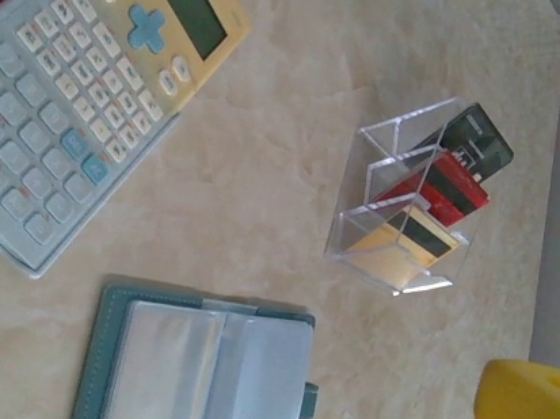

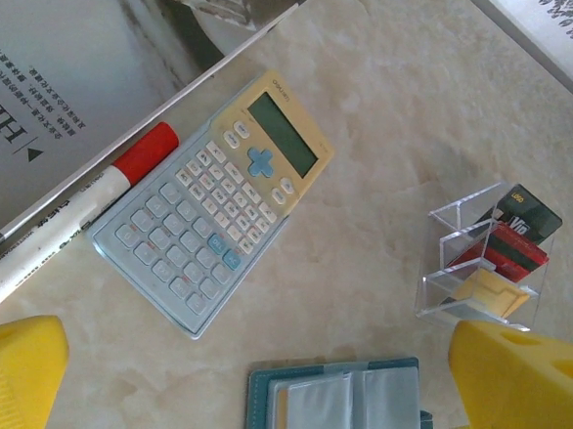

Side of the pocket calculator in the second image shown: left.
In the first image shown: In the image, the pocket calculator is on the left.
